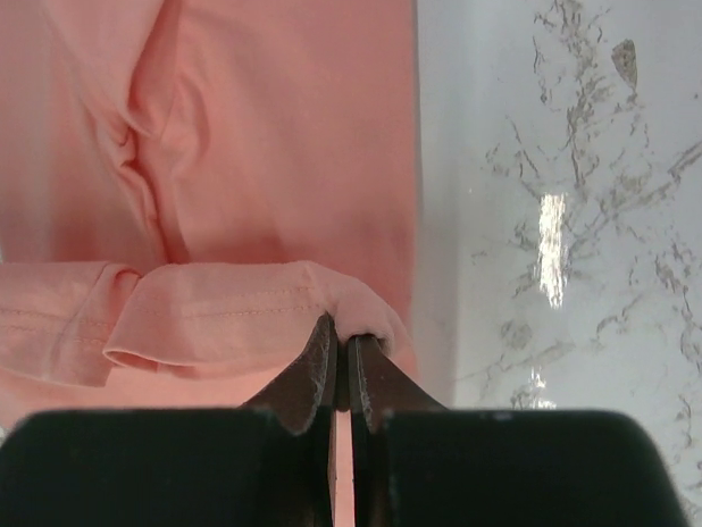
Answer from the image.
The depth at point column 582, row 382 is 18cm.
The range from the camera to point column 677, row 479 is 18cm.
The distance of point column 507, row 403 from point column 410, row 258 is about 8cm.
